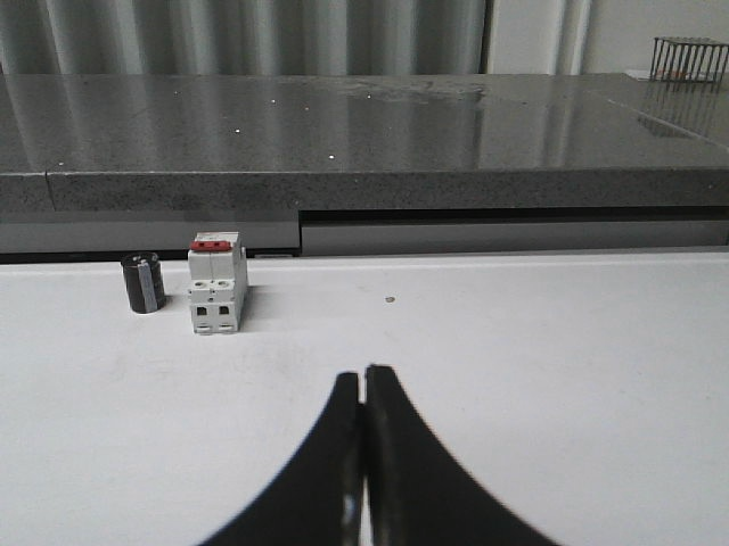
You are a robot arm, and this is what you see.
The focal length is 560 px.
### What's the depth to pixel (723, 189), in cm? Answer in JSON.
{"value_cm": 54.6}

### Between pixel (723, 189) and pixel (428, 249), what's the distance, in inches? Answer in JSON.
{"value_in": 11.3}

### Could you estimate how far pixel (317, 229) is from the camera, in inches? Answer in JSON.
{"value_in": 22.6}

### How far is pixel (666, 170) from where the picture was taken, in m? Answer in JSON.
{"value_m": 0.536}

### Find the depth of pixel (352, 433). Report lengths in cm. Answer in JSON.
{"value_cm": 8.6}

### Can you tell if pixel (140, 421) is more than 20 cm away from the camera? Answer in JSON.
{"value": true}

